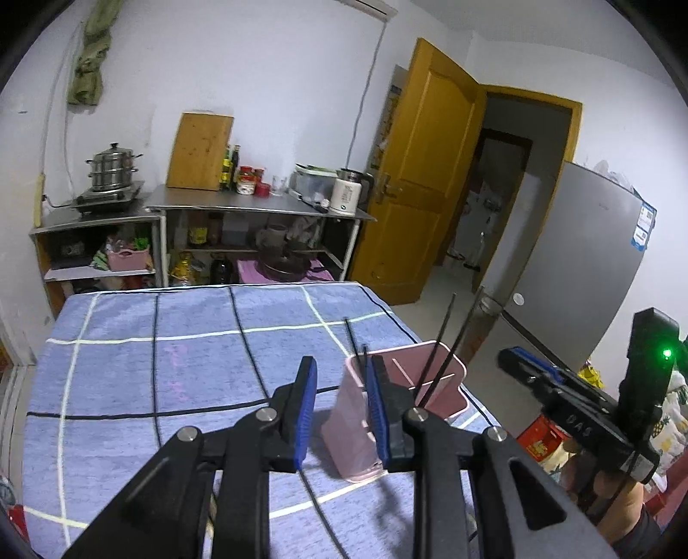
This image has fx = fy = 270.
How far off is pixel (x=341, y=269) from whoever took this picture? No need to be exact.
157cm

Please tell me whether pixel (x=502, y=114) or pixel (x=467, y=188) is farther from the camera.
Pixel (x=467, y=188)

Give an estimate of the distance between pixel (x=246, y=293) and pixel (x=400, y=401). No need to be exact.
49cm

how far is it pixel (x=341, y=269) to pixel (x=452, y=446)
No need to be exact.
153cm

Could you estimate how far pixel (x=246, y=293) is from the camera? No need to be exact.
53cm

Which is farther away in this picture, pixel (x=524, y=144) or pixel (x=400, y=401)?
Pixel (x=524, y=144)

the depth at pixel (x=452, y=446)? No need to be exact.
6cm

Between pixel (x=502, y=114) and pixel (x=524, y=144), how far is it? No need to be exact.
51cm

